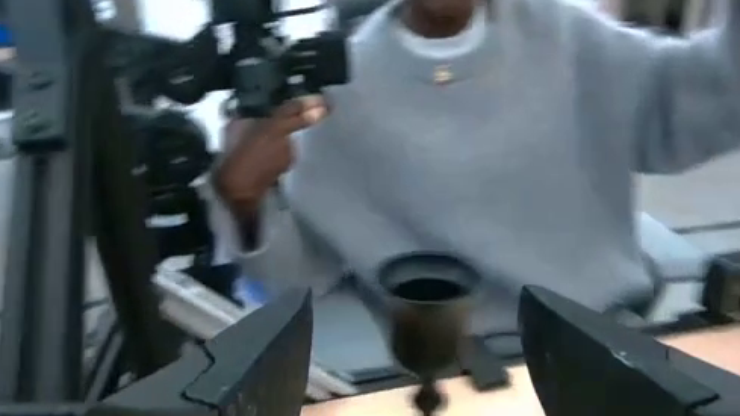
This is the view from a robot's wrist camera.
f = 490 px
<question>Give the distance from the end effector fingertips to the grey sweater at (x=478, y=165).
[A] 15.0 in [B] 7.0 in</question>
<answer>A</answer>
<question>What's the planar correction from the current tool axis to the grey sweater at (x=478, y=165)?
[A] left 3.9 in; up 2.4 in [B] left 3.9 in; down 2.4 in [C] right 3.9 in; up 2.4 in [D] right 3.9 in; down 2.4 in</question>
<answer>D</answer>
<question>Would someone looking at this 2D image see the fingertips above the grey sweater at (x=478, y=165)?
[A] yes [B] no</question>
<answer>B</answer>
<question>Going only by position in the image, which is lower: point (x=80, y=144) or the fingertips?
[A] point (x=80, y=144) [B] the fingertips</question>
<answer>B</answer>
